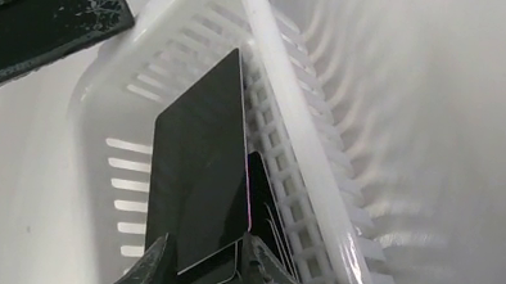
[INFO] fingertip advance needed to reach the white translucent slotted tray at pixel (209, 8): 7.6 centimetres.
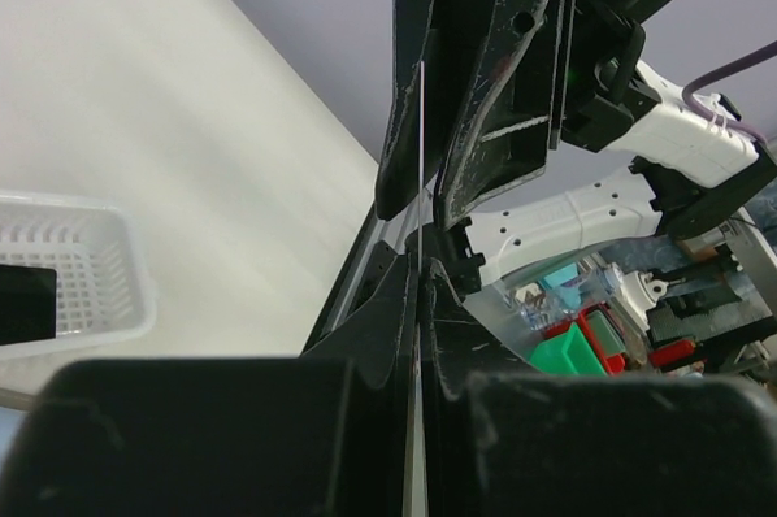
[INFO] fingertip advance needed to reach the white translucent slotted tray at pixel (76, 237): 13.6 centimetres.
